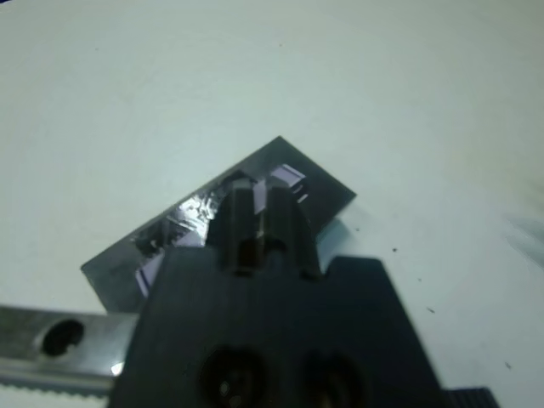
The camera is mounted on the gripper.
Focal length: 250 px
Which is farther from the spot the photo was taken from, pixel column 416, row 104 or pixel column 134, row 207? Reply in plain English. Answer: Measured from the camera, the farther of pixel column 416, row 104 and pixel column 134, row 207 is pixel column 416, row 104.
Which is farther from the spot the photo was taken from, pixel column 178, row 116 or pixel column 36, row 329? Reply in plain English. Answer: Measured from the camera, the farther of pixel column 178, row 116 and pixel column 36, row 329 is pixel column 178, row 116.
Tell me how far it is between pixel column 388, row 186 and pixel column 134, row 207. Give it in cm. Reply in plain English. Answer: Straight-line distance, pixel column 388, row 186 to pixel column 134, row 207: 15.9cm.
the depth at pixel column 144, row 198, in cm? Reply in plain English. Answer: The camera sees pixel column 144, row 198 at a depth of 15.6cm.
